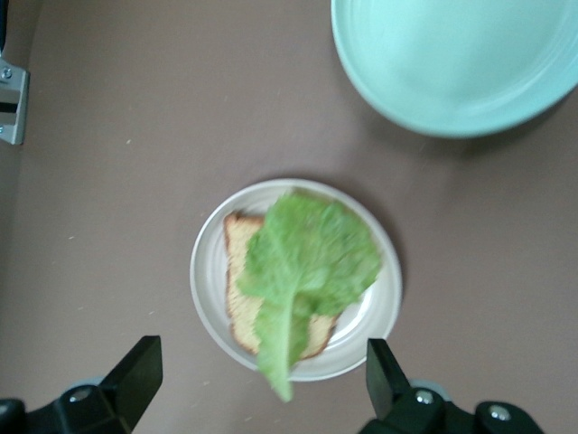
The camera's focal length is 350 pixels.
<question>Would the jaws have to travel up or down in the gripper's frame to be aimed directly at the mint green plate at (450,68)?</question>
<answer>up</answer>
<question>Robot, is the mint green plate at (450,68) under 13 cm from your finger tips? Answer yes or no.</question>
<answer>No</answer>
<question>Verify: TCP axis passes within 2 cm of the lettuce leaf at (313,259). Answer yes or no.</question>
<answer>No</answer>
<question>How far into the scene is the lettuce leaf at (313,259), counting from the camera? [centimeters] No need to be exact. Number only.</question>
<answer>30</answer>
